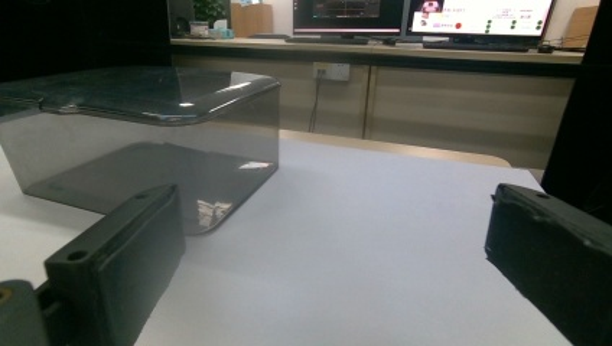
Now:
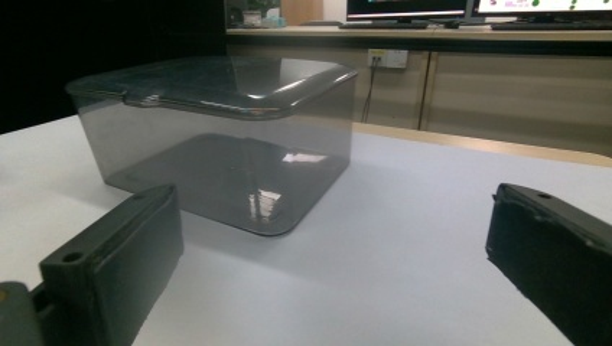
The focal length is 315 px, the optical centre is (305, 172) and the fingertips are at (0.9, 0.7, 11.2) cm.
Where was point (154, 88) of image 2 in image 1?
[73, 96]
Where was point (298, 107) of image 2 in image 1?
[214, 113]
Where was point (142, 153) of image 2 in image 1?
[64, 161]
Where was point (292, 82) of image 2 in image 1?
[214, 91]
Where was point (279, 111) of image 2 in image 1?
[196, 117]
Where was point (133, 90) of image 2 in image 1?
[51, 97]
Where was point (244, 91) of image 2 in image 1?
[165, 99]
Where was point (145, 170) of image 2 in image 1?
[70, 179]
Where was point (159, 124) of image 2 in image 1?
[81, 132]
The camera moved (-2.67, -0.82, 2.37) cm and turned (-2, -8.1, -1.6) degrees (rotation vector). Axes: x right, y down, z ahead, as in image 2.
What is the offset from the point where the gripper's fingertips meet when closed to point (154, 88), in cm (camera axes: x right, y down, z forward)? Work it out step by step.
Match in image 1: (73, 96)
Lens distortion: small, but the shift is too small to rely on once the turn is undone
Depth by eye ~ 23.7 cm
Right of the camera = (x - centre x) * depth / focal length = (154 - 305) * 23.7 / 315 = -11.4 cm
Down from the camera = (y - centre y) * depth / focal length = (88 - 172) * 23.7 / 315 = -6.3 cm
From the fingertips = (right, down, depth) - fingertips = (-11.4, -6.3, 23.7) - (0.9, 0.7, 11.2) = (-12.3, -7.0, 12.5) cm
If I closed now, would that point be between the fingertips? no
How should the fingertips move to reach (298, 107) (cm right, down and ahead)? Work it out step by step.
Match in image 1: (214, 113)
Lens distortion: small
With the camera's turn undone = (214, 113) rotated by (2, 8.1, 1.6) degrees = (262, 102)
Parallax in x = 262 - 298 = -36 px
Pixels from centre = 262 - 305 = -43 px
Depth = (focal length * move right - pixels from centre * move ahead) / parallax = (315 * (-2.67) - (-43) * 2.37) / (-36) = (-841.05 - (-101.91)) / (-36) = -739.14 / (-36) = 20.5 cm
Right of the camera = (x - centre x) * depth / focal length = (298 - 305) * 20.5 / 315 = -0.5 cm
Down from the camera = (y - centre y) * depth / focal length = (107 - 172) * 20.5 / 315 = -4.2 cm
From the fingertips = (right, down, depth) - fingertips = (-0.5, -4.2, 20.5) - (0.9, 0.7, 11.2) = (-1.4, -4.9, 9.3) cm
If I closed now, would that point be between the fingertips? no
